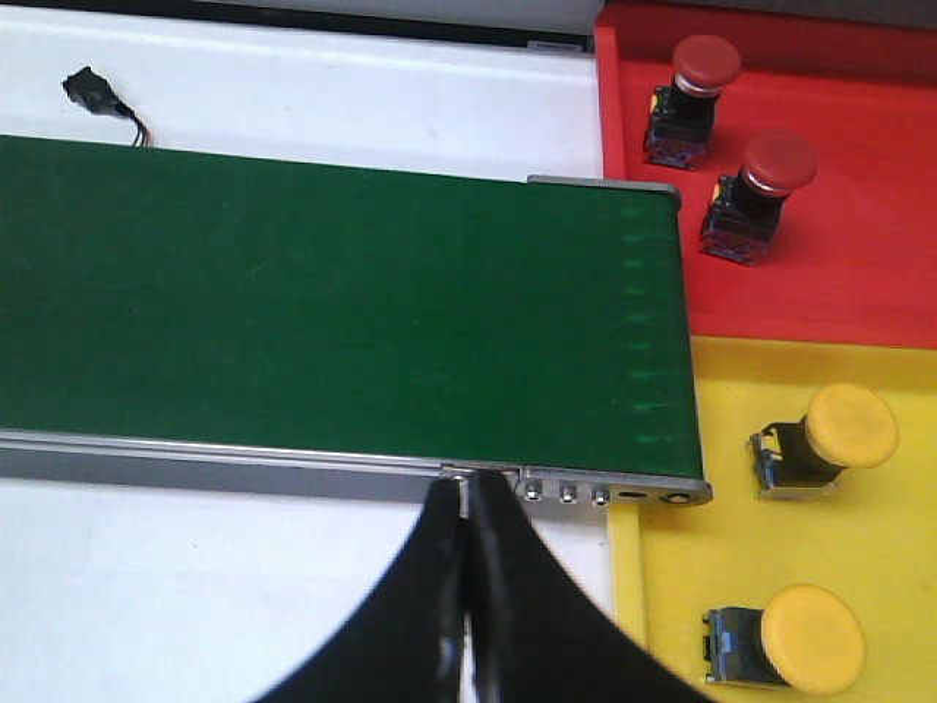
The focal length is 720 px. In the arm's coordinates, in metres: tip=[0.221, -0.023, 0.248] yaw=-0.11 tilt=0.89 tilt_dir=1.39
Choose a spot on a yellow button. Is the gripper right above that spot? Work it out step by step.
Yellow button: pixel (811, 633)
Where the gripper would land: (438, 675)
Gap right in the image ≈ 0.134 m
Gap up in the image ≈ 0.007 m
Image right, in the arm's axes = (cos(yaw), sin(yaw)) = (cos(-0.11), sin(-0.11)) = (0.994, -0.110)
Image up, in the arm's axes = (-sin(yaw), cos(yaw)) = (0.110, 0.994)
Move = gap right · image right + gap up · image up = 0.134 · (0.994, -0.110) + 0.007 · (0.110, 0.994) = (0.134, -0.008) m
New position = tip + move = (0.221, -0.023) + (0.134, -0.008) = (0.355, -0.031) m
Distance to move = √(0.134² + (-0.008)²) = 0.134 m
Lined up (within 0.02 m)? 0.134 ≥ 0.02, so no
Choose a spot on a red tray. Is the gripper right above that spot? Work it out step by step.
Red tray: pixel (846, 271)
Where the gripper would land: (438, 675)
Gap right in the image ≈ 0.243 m
Gap up in the image ≈ 0.217 m
Image right, in the arm's axes = (cos(yaw), sin(yaw)) = (cos(-0.11), sin(-0.11)) = (0.994, -0.110)
Image up, in the arm's axes = (-sin(yaw), cos(yaw)) = (0.110, 0.994)
Move = gap right · image right + gap up · image up = 0.243 · (0.994, -0.110) + 0.217 · (0.110, 0.994) = (0.265, 0.189) m
New position = tip + move = (0.221, -0.023) + (0.265, 0.189) = (0.486, 0.166) m
Distance to move = √(0.265² + 0.189²) = 0.325 m
Lined up (within 0.02 m)? 0.325 ≥ 0.02, so no
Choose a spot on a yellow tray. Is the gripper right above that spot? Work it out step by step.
Yellow tray: pixel (860, 542)
Where the gripper would land: (438, 675)
Gap right in the image ≈ 0.208 m
Gap up in the image ≈ 0.058 m
Image right, in the arm's axes = (cos(yaw), sin(yaw)) = (cos(-0.11), sin(-0.11)) = (0.994, -0.110)
Image up, in the arm's axes = (-sin(yaw), cos(yaw)) = (0.110, 0.994)
Move = gap right · image right + gap up · image up = 0.208 · (0.994, -0.110) + 0.058 · (0.110, 0.994) = (0.213, 0.035) m
New position = tip + move = (0.221, -0.023) + (0.213, 0.035) = (0.434, 0.012) m
Distance to move = √(0.213² + 0.035²) = 0.216 m
Lined up (within 0.02 m)? 0.216 ≥ 0.02, so no
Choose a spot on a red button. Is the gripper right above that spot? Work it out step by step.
Red button: pixel (707, 59)
Where the gripper would land: (438, 675)
Gap right in the image ≈ 0.145 m
Gap up in the image ≈ 0.302 m
Image right, in the arm's axes = (cos(yaw), sin(yaw)) = (cos(-0.11), sin(-0.11)) = (0.994, -0.110)
Image up, in the arm's axes = (-sin(yaw), cos(yaw)) = (0.110, 0.994)
Move = gap right · image right + gap up · image up = 0.145 · (0.994, -0.110) + 0.302 · (0.110, 0.994) = (0.177, 0.284) m
New position = tip + move = (0.221, -0.023) + (0.177, 0.284) = (0.398, 0.261) m
Distance to move = √(0.177² + 0.284²) = 0.335 m
Lined up (within 0.02 m)? 0.335 ≥ 0.02, so no
